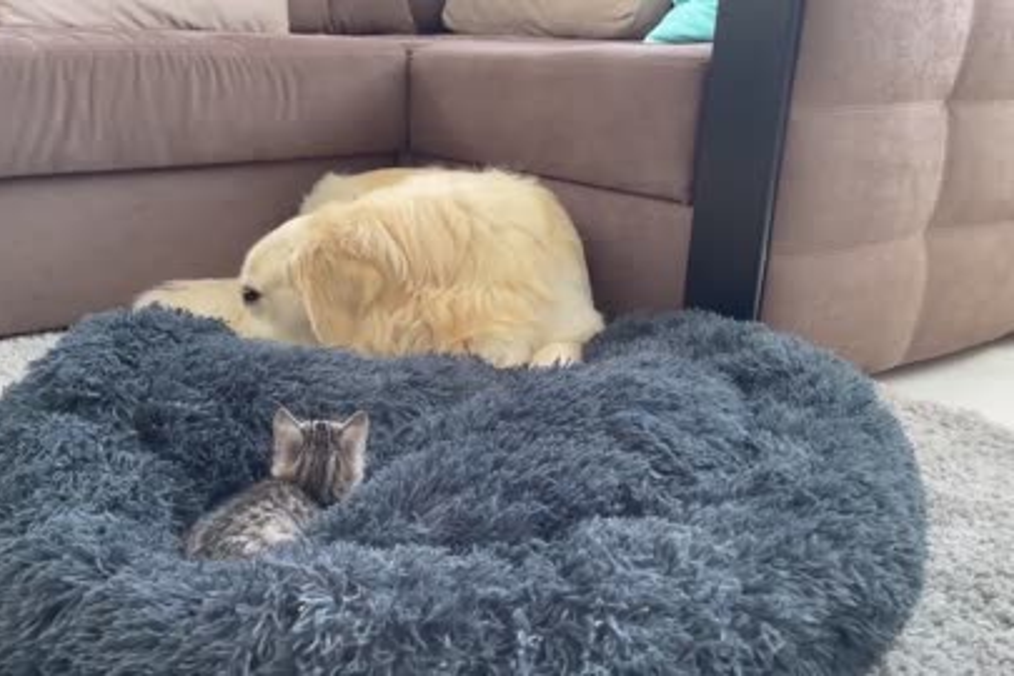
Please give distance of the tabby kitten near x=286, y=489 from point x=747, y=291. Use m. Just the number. 0.5
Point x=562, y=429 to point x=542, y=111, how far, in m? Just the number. 0.6
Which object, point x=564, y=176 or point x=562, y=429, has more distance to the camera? point x=564, y=176
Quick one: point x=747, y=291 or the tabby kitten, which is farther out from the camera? point x=747, y=291
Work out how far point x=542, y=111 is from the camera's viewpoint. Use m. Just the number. 1.7
